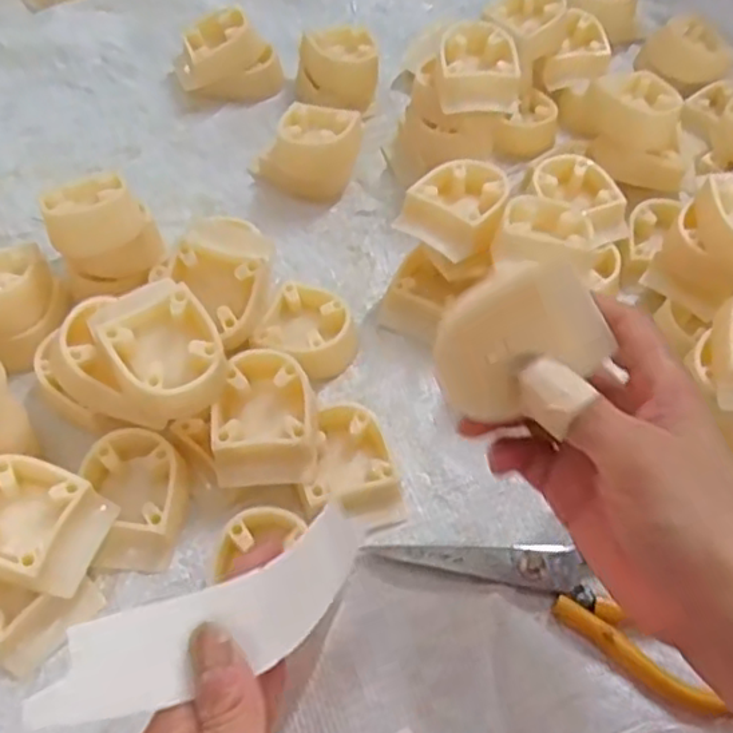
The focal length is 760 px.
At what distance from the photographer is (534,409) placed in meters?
0.273

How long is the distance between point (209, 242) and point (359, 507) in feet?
0.490

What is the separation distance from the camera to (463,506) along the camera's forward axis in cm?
36.6

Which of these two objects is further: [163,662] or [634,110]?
[634,110]

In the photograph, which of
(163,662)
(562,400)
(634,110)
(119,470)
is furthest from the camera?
(634,110)

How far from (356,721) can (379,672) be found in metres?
0.021

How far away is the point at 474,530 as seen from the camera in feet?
1.186

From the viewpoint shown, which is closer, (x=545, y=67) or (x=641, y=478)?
(x=641, y=478)

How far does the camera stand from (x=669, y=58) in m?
0.557

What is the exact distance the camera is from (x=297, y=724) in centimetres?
31.0

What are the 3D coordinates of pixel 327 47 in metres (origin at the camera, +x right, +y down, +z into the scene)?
(-0.027, -0.215, 0.514)

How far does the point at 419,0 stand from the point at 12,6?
31.6cm

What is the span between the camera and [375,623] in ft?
1.074

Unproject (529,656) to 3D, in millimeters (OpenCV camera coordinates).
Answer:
(70, 124, 327)

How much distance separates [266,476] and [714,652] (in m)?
0.195

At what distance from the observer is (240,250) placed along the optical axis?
14.94 inches

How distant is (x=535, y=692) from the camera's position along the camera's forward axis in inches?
12.55

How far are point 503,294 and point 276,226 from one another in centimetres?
22.0

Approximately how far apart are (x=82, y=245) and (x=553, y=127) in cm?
31.4

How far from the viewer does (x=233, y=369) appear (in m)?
0.355

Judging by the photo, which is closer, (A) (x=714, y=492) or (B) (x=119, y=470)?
(A) (x=714, y=492)

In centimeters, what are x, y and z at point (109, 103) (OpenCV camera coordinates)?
(-18.0, -18.4, 53.3)

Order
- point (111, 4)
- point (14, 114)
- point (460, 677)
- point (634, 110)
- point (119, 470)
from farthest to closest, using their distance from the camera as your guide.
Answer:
1. point (111, 4)
2. point (14, 114)
3. point (634, 110)
4. point (119, 470)
5. point (460, 677)
